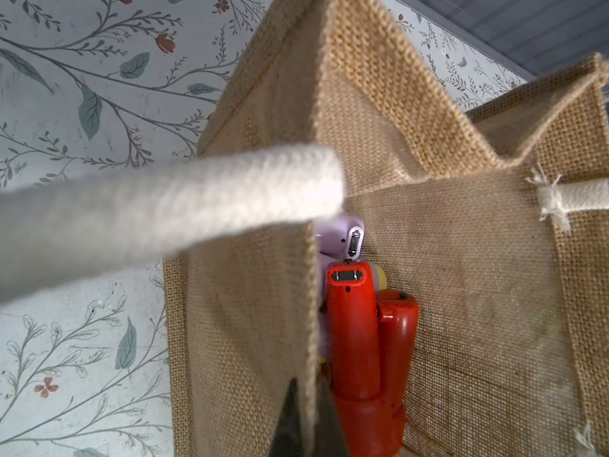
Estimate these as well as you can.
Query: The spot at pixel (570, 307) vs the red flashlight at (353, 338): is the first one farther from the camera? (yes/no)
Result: No.
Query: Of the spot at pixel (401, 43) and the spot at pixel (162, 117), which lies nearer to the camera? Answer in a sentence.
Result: From the camera's viewpoint, the closer of the spot at pixel (401, 43) and the spot at pixel (162, 117) is the spot at pixel (401, 43).
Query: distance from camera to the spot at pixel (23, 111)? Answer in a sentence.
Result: From the lens, the spot at pixel (23, 111) is about 23.0cm away.
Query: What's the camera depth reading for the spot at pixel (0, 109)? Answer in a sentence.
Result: The camera sees the spot at pixel (0, 109) at a depth of 22.3cm.
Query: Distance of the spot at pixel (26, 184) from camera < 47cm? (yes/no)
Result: Yes.
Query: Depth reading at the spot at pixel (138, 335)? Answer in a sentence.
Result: Looking through the camera, the spot at pixel (138, 335) is about 25.9cm away.
